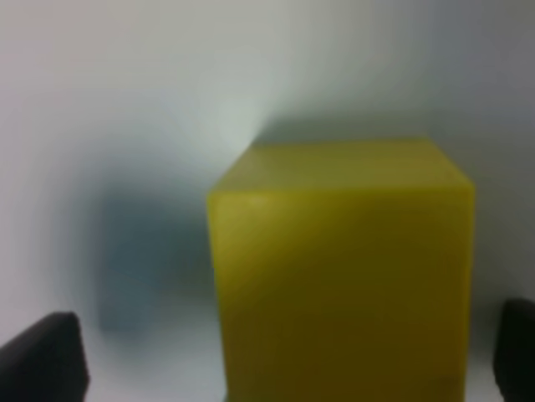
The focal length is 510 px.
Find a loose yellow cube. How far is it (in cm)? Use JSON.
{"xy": [343, 268], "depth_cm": 9.3}
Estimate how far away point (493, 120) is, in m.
0.114
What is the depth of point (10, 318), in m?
0.143
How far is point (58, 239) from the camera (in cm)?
13.4
